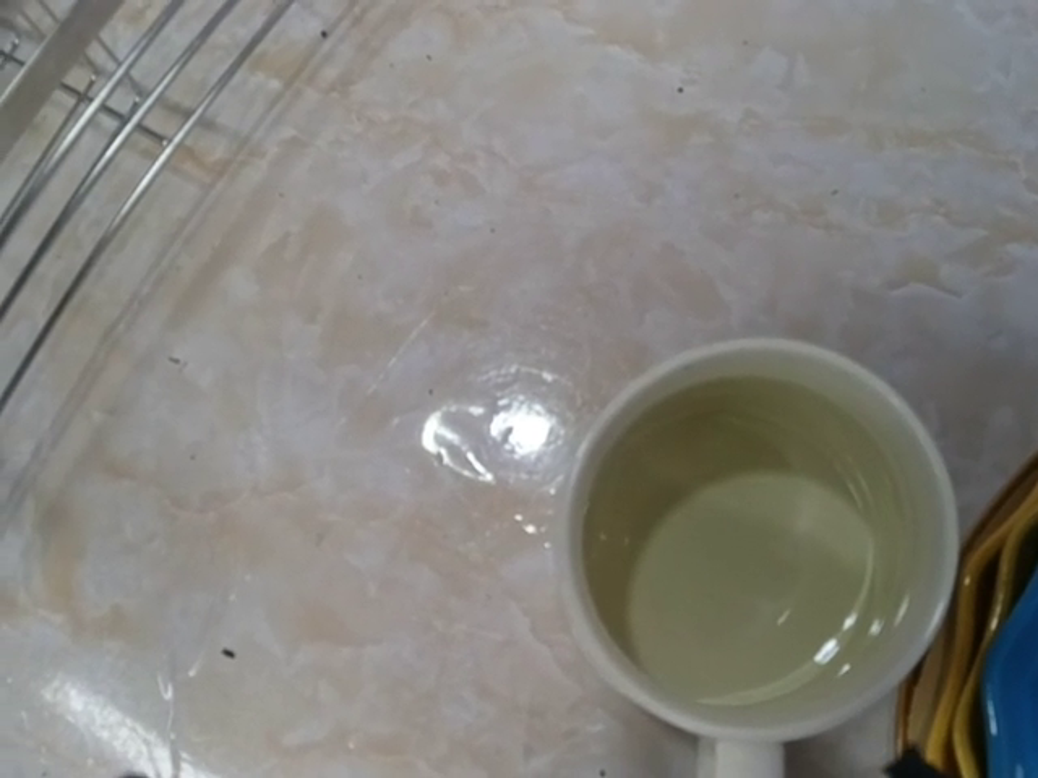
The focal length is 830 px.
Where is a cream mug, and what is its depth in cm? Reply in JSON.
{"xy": [758, 538], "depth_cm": 25.4}
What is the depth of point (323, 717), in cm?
26.0
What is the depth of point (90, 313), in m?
0.31
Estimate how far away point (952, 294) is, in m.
0.26
